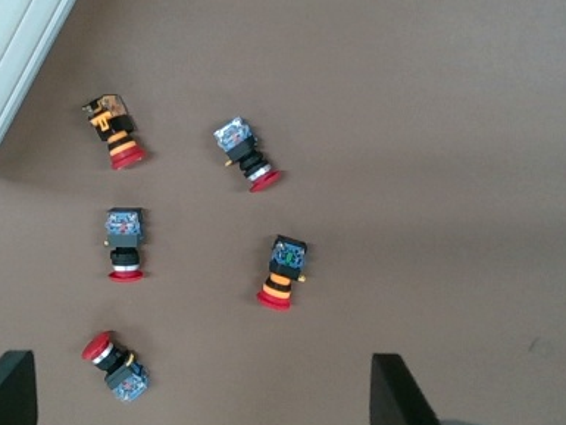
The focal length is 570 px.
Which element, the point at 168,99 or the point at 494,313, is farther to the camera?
the point at 494,313

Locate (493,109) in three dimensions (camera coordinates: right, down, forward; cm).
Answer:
(22.6, -11.2, 62.6)

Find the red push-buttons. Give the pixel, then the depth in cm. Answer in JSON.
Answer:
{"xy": [108, 356], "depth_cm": 63.7}

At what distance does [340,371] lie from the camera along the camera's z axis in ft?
2.22

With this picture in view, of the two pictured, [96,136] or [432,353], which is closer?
[96,136]

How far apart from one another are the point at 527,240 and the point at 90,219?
0.49 m

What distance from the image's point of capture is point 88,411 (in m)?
0.67

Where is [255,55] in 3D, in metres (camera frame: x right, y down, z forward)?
(-0.030, -0.167, 0.596)

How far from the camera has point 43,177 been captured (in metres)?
0.61

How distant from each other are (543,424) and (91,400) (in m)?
0.53

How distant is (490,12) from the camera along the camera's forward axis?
604 millimetres

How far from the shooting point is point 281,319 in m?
0.66

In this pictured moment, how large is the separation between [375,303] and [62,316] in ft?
1.17

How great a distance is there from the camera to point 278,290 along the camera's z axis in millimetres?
626

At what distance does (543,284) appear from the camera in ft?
2.20

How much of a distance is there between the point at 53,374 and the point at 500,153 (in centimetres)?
56.3

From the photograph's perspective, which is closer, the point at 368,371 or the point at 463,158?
the point at 463,158

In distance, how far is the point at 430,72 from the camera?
2.010 feet
